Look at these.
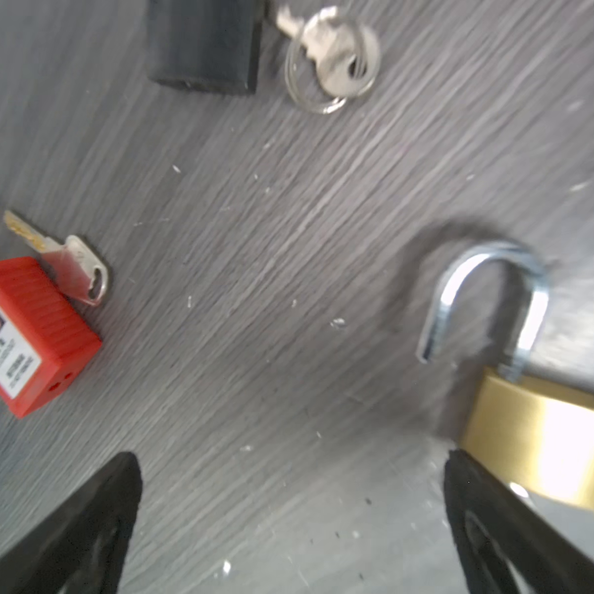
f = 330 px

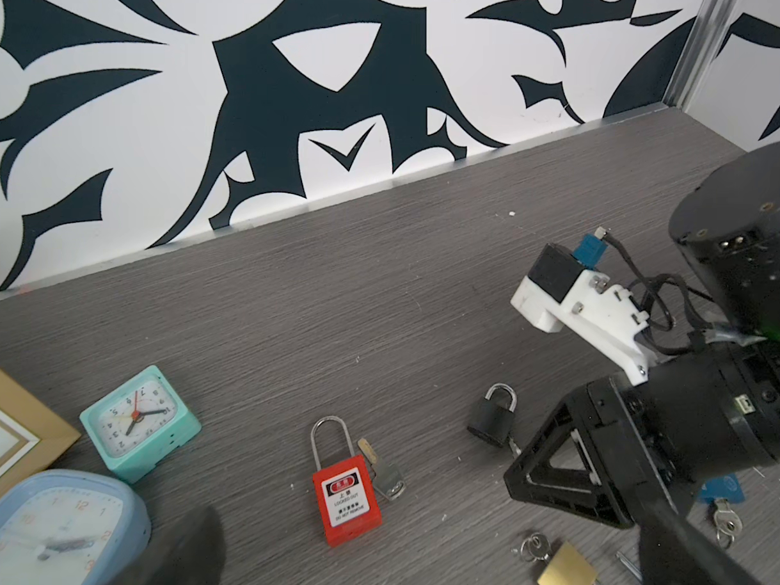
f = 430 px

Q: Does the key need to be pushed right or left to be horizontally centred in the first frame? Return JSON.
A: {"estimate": "right"}
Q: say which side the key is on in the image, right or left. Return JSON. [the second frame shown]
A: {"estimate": "right"}
